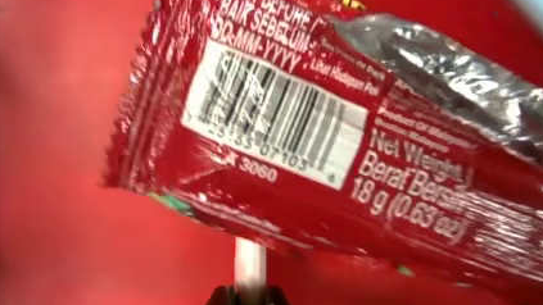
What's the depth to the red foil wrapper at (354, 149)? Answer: The red foil wrapper at (354, 149) sits about 9 cm away.
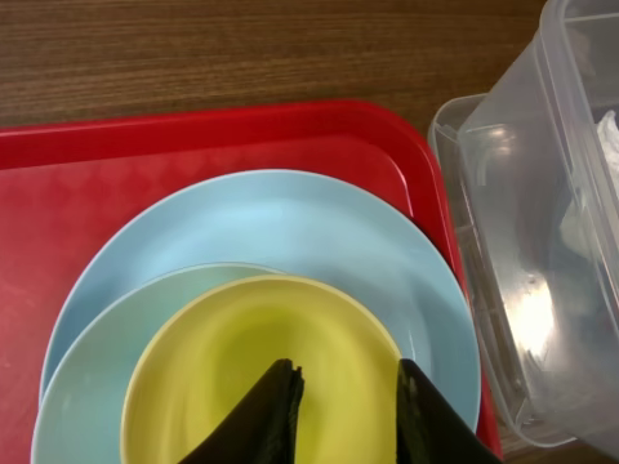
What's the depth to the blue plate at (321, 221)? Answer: The blue plate at (321, 221) sits about 21 cm away.
